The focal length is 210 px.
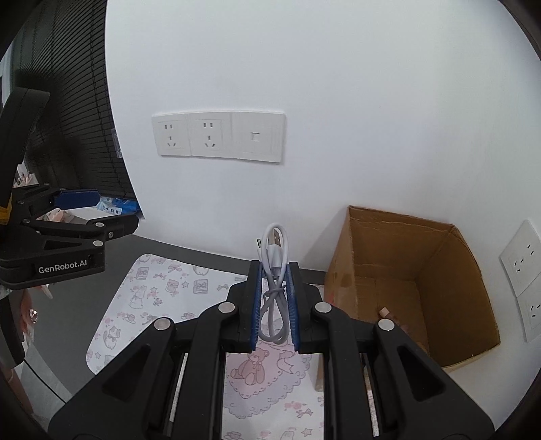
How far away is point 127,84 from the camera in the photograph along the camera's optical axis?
283mm

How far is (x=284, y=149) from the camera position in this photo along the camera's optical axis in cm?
35.0

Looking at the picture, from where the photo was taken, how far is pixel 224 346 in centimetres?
6.3

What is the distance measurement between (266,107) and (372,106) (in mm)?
174

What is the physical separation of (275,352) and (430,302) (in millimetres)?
380

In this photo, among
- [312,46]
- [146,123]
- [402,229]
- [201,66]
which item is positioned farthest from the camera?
[402,229]

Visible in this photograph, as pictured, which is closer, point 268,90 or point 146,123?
point 268,90

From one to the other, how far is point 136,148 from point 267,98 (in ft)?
1.016

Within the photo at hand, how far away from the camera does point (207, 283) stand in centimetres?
49.3

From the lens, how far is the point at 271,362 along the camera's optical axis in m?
0.354

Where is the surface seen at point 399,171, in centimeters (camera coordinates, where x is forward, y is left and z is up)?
(33.3, -24.8, 8.6)

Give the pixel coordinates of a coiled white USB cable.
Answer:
(276, 270)

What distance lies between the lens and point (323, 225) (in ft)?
1.459

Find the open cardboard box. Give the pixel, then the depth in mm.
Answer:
(439,290), 330 mm

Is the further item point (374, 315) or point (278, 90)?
point (374, 315)

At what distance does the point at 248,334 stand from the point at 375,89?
1.158ft

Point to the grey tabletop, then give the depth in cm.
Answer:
(189, 254), 56.0 cm

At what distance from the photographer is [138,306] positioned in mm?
423

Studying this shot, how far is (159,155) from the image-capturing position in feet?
1.279

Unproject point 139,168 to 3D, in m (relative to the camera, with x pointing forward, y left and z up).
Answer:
(0.417, 0.308, 0.115)
